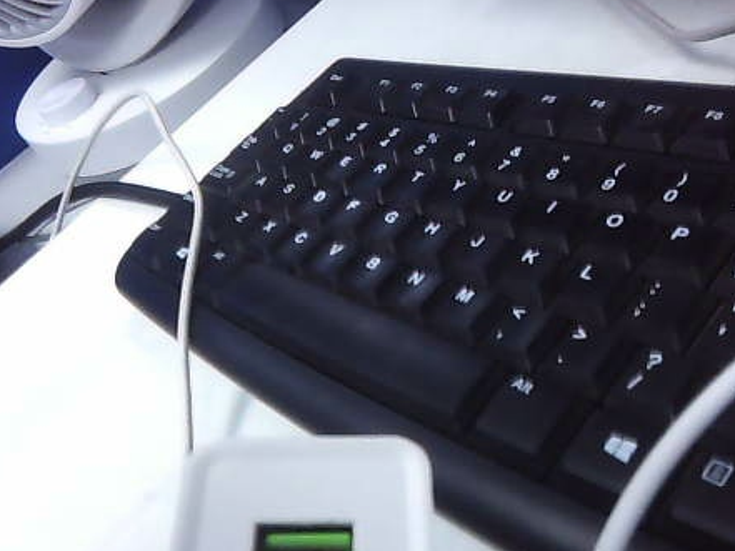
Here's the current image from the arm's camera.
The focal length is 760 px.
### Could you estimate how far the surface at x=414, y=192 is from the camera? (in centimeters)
25.3 cm

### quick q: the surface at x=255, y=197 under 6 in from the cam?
no

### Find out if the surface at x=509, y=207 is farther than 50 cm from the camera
no

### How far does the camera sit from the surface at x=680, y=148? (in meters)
0.214 m

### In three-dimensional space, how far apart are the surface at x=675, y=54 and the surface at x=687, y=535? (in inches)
8.7 in

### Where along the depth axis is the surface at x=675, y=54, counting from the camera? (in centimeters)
30.2 cm

